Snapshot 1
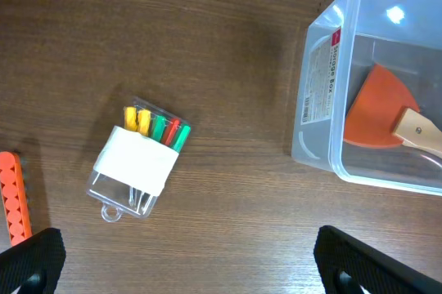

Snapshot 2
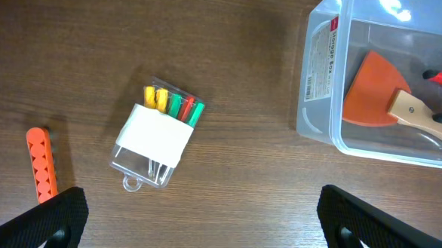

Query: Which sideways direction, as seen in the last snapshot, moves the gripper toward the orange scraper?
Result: right
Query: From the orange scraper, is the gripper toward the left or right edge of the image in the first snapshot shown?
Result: left
